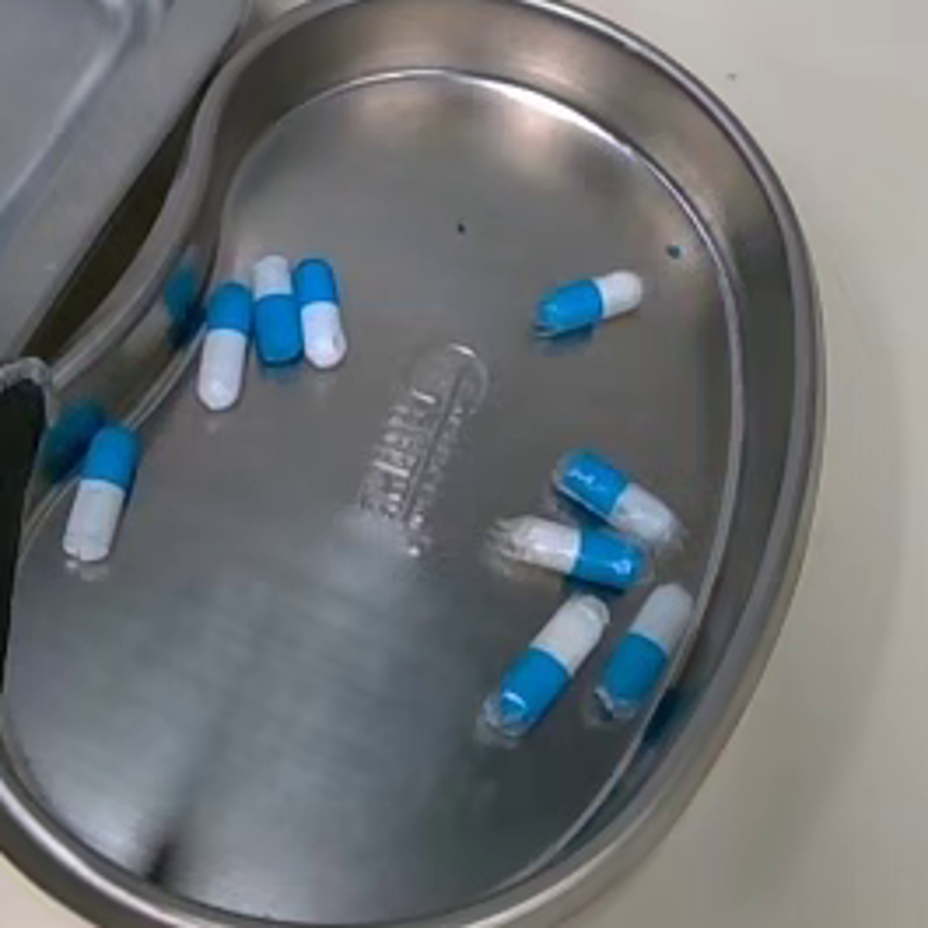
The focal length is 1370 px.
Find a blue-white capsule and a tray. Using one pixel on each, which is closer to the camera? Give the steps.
Blue-white capsule: pixel (113, 456), depth ≈ 21.2 cm
Tray: pixel (253, 775), depth ≈ 19.1 cm
Comparison: 19.1 < 21.2
Answer: tray
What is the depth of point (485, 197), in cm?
25.5
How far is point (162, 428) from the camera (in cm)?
21.9
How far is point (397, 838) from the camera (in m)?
0.19
